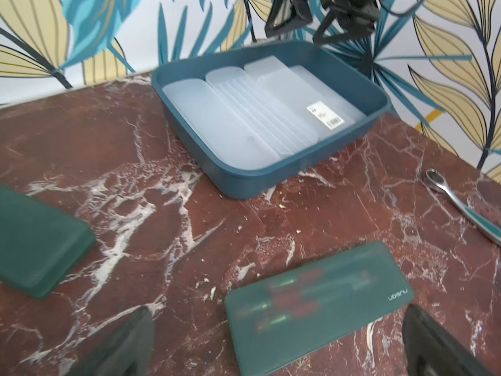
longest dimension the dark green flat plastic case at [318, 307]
19.6 cm

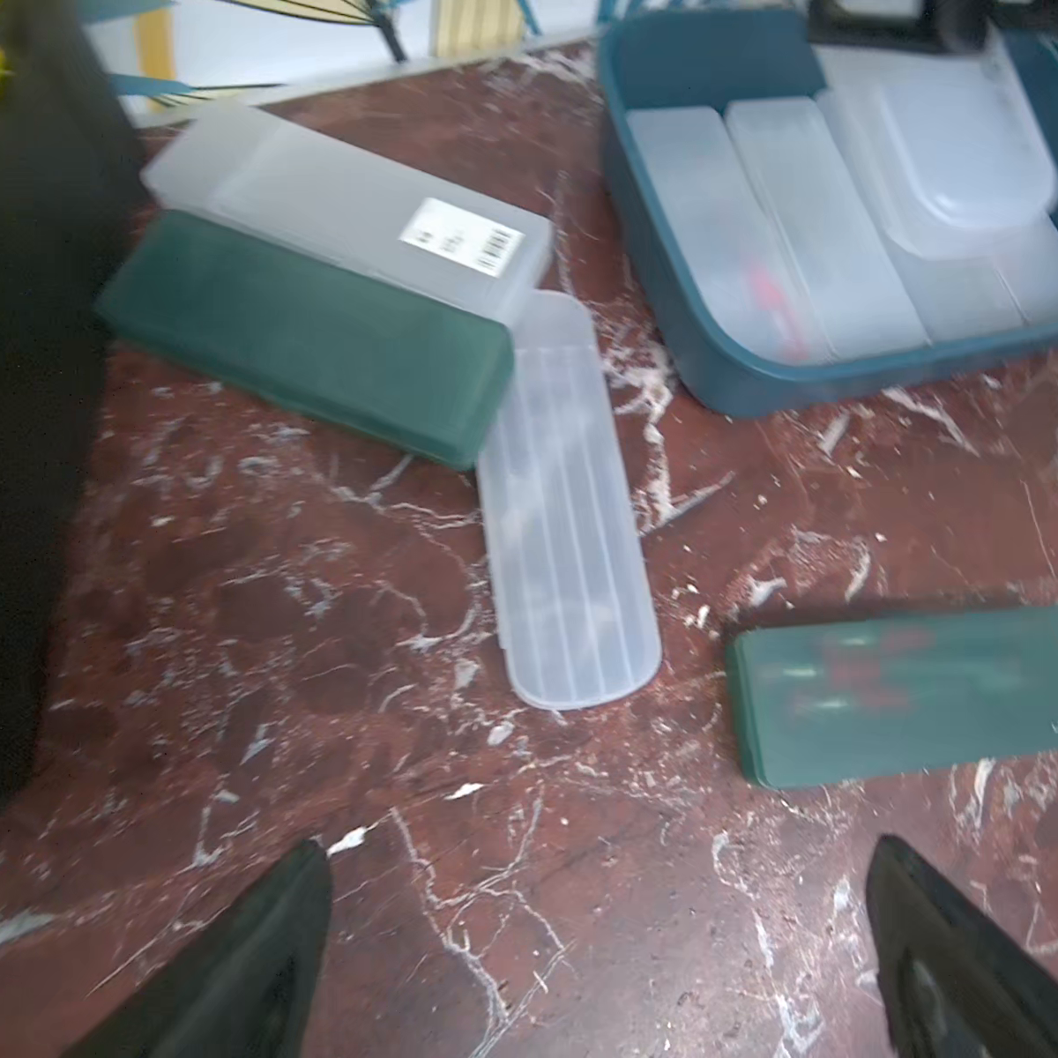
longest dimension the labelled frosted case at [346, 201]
21.9 cm

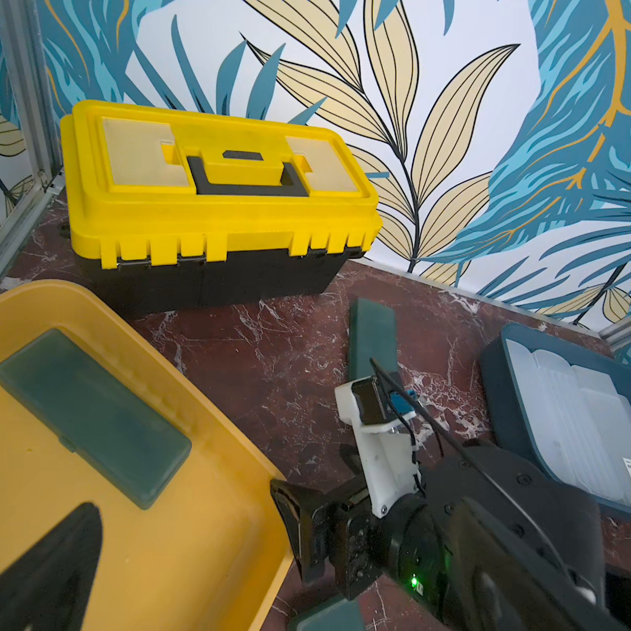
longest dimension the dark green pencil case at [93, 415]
19.5 cm

